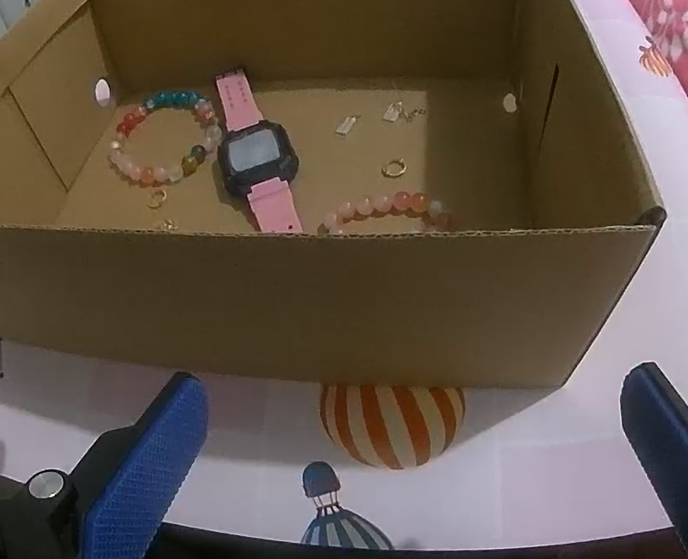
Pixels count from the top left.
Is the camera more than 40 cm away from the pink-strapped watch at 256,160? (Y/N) N
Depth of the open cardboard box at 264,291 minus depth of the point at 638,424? ~5.8 cm
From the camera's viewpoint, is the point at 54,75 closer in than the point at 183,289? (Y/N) N
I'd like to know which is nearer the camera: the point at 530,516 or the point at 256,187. The point at 530,516
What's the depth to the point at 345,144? ~29.7 cm
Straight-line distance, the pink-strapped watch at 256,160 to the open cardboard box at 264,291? ~14.7 cm
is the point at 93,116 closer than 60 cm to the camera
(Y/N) Y
